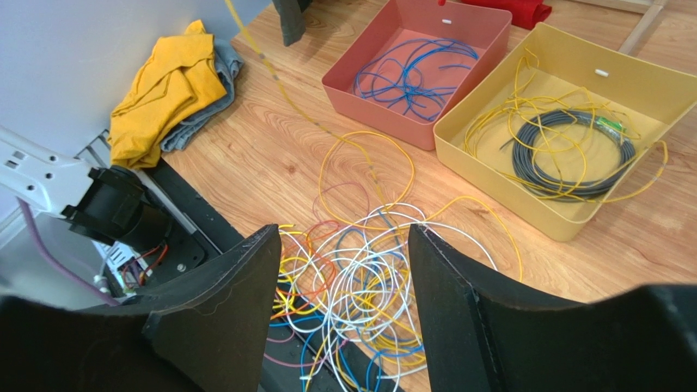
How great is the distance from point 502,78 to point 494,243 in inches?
8.46

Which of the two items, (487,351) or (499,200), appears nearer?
(487,351)

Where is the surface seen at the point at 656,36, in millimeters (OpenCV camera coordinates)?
(400, -203, 445)

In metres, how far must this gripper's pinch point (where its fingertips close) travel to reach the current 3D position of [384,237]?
0.28

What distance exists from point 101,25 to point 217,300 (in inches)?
28.30

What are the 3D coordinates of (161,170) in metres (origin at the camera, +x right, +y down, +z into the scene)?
(-0.311, -0.041, 0.596)

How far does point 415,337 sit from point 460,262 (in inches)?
11.69

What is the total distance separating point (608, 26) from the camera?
0.47 meters

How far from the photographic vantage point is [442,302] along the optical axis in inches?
3.75

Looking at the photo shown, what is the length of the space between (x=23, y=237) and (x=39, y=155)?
1.228ft

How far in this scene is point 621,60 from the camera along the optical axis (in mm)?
375

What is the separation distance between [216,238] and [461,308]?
0.47 meters

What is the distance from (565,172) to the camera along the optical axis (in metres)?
0.40

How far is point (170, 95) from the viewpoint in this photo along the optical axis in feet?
1.87

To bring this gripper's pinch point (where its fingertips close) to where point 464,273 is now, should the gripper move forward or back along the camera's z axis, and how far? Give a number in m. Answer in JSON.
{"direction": "back", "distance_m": 0.060}

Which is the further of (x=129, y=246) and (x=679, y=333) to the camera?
(x=129, y=246)

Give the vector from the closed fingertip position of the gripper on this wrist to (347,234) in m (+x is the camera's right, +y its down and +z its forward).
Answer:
(0.005, 0.033, 0.289)

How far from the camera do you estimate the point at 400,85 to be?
0.53 metres

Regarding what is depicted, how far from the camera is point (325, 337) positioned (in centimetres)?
38.9

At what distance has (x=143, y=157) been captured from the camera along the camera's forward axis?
1.960 feet

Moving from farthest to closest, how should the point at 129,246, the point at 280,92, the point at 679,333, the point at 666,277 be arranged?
the point at 280,92, the point at 129,246, the point at 666,277, the point at 679,333

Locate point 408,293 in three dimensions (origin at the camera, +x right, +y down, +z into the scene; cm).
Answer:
(7.1, 10.9, 38.7)

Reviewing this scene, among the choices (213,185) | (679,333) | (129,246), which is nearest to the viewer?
(679,333)

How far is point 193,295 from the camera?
7.6cm

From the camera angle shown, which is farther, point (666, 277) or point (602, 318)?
point (666, 277)

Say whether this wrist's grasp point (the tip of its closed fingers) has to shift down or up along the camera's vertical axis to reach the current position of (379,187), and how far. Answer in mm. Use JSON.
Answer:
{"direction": "up", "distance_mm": 27}

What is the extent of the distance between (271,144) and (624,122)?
1.520 feet
